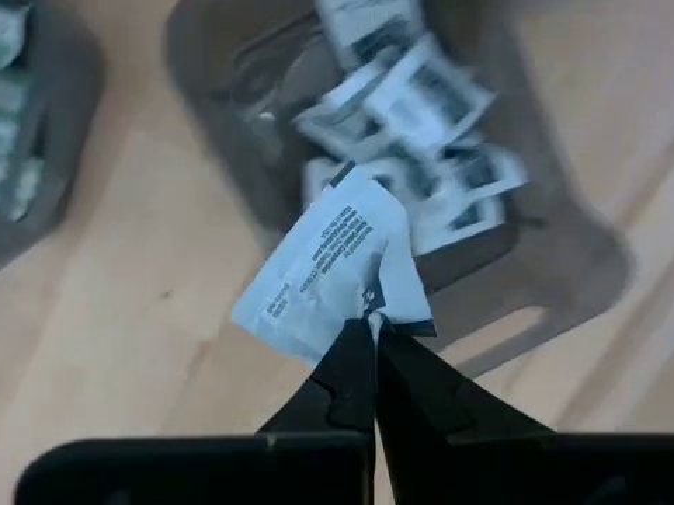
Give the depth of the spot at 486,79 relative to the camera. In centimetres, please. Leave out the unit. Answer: 25.5
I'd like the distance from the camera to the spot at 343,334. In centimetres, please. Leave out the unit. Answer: 9.6
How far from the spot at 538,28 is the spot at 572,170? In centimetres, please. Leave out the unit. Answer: 8.2
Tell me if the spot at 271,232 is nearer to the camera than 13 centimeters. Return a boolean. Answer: false
